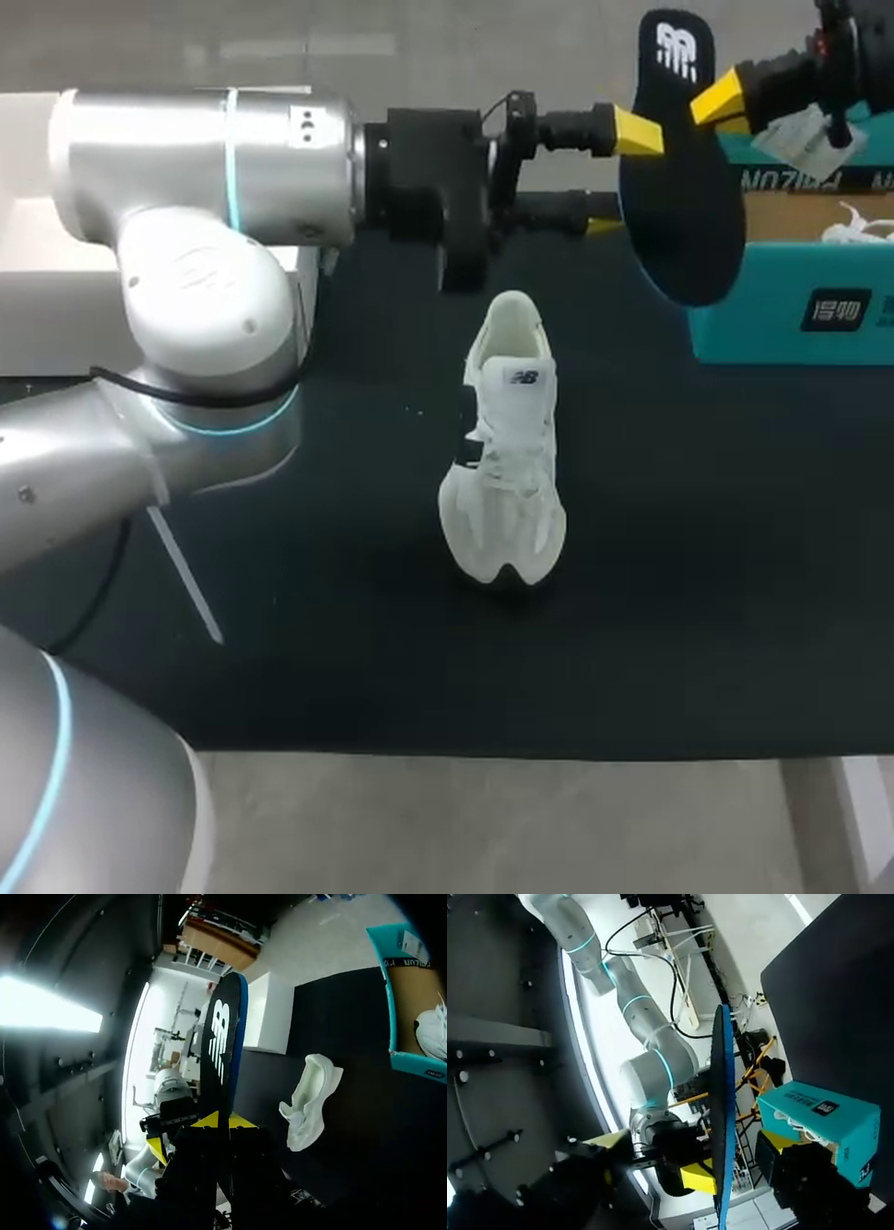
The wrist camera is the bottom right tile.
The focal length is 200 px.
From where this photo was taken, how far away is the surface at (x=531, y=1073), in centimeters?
About 258.2 centimeters
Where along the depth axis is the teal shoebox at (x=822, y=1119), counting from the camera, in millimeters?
About 307 millimeters
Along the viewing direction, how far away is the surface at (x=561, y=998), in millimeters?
About 2951 millimeters
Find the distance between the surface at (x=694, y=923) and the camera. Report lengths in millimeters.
About 3002 millimeters
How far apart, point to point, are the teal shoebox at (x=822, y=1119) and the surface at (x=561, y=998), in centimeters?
About 370.9 centimeters
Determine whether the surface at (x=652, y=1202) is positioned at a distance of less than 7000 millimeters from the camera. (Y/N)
Y
